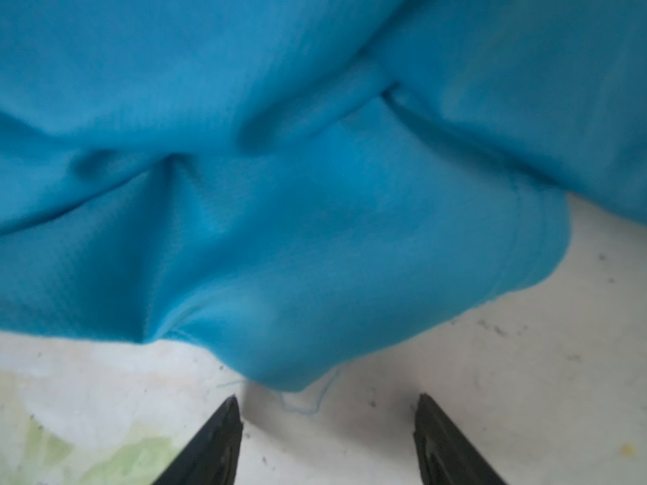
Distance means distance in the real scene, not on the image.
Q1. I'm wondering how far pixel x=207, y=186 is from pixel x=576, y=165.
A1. 0.108 m.

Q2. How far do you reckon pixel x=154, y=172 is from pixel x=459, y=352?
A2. 0.114 m.

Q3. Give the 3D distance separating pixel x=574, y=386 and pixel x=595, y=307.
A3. 0.026 m.

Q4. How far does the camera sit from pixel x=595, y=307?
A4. 0.089 m.

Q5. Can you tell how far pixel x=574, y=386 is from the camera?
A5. 0.090 m.

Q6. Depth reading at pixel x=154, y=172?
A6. 0.084 m.

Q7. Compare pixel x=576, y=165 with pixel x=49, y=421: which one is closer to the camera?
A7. Pixel x=576, y=165.

